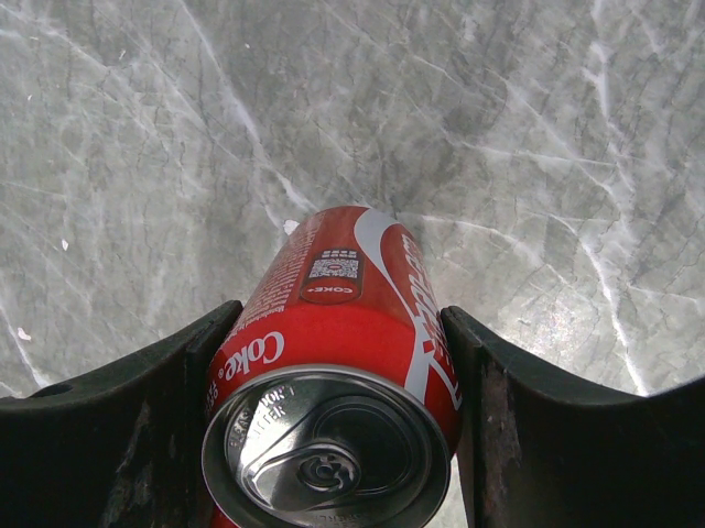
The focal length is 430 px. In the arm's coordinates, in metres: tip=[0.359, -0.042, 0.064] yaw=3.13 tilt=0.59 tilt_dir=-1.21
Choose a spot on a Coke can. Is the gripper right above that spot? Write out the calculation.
Coke can: at (334, 398)
Spot straight below the gripper: (351, 309)
Offset right in the picture: about 0.009 m (as if seen from straight overhead; perspective puts the point's pixel left of the landing spot)
Offset up in the picture: about 0.004 m
Picture right, in the arm's axes = (cos(yaw), sin(yaw)) = (cos(3.13), sin(3.13)) = (-1.000, 0.012)
Picture up, in the arm's axes = (-sin(yaw), cos(yaw)) = (-0.012, -1.000)
Move = offset right * picture right + offset up * picture up = 0.009 * (-1.000, 0.012) + 0.004 * (-0.012, -1.000) = (-0.009, -0.004) m
New position = tip + move = (0.359, -0.042) + (-0.009, -0.004) = (0.350, -0.046) m
Length of the move = sqrt((-0.009)^2 + (-0.004)^2) = 0.010 m
Lined up (within 0.02 m)? 0.010 < 0.02, so yes
